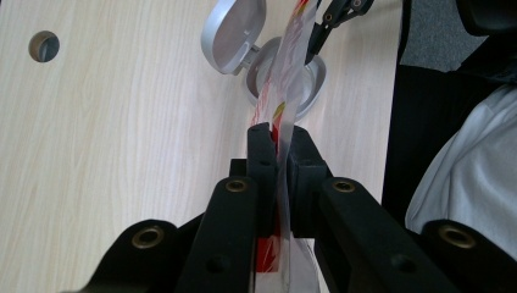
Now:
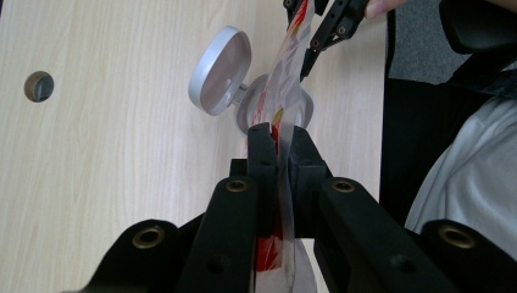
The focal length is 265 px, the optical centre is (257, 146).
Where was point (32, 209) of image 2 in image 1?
[31, 169]
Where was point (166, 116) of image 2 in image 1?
[172, 83]
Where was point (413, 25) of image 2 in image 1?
[424, 19]
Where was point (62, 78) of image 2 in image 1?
[68, 39]
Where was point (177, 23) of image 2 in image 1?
out of view
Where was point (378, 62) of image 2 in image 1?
[392, 39]
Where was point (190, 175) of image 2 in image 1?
[194, 143]
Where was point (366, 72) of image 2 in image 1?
[379, 49]
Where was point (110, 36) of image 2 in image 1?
out of view
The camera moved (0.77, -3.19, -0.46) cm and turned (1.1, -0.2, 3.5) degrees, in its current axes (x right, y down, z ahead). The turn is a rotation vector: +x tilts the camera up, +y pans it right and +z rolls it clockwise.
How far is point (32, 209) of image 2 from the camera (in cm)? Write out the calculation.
Same point in image 1: (31, 169)
Lens distortion: small
Without the rotation = (31, 169) rotated by (-1.1, 0.2, -3.5) degrees = (34, 188)
Disparity in y = 188 - 209 = -21 px
Pixels from centre = 188 - 146 = 42 px
Depth = (focal length · move down - pixels from centre · move ahead) / disparity = (265 · (-3.19) - 42 · (-0.46)) / (-21) = (-845.35 - (-19.32)) / (-21) = -826.03 / (-21) = 39.3 cm
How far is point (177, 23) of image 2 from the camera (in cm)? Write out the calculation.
Same point in image 1: out of view, so can't triangulate
Depth by eye ≈ 39.7 cm
